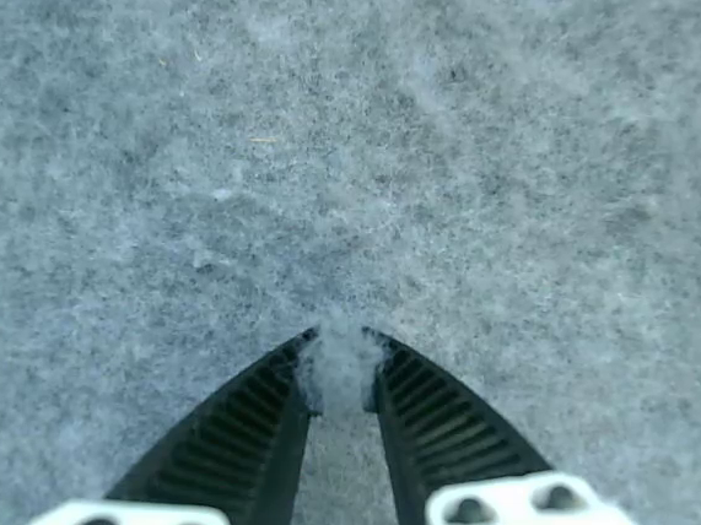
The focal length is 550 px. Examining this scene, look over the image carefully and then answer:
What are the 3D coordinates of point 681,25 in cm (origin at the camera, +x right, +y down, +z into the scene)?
(7.6, -5.5, 12.7)

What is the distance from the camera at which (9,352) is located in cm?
13.8

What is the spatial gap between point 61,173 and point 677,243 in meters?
0.147

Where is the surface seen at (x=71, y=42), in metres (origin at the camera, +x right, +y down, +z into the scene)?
(-0.069, -0.055, 0.139)

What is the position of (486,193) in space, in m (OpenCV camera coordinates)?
(0.032, -0.016, 0.130)

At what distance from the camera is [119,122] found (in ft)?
0.450

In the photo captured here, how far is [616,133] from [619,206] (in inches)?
0.67

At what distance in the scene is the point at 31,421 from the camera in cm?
13.7

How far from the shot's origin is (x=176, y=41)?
5.38 inches

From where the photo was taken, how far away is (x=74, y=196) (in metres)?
0.138

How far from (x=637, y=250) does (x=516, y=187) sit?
0.102ft

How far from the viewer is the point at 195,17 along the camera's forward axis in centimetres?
13.6

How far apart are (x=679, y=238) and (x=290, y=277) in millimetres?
90

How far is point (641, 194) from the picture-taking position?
127mm

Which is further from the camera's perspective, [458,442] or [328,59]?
[328,59]

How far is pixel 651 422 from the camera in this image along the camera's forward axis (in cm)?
12.6

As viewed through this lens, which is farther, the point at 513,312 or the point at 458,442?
the point at 513,312

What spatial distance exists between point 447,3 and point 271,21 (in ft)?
0.138

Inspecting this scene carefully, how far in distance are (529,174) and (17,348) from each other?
131 millimetres

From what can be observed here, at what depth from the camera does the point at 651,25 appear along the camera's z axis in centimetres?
12.8
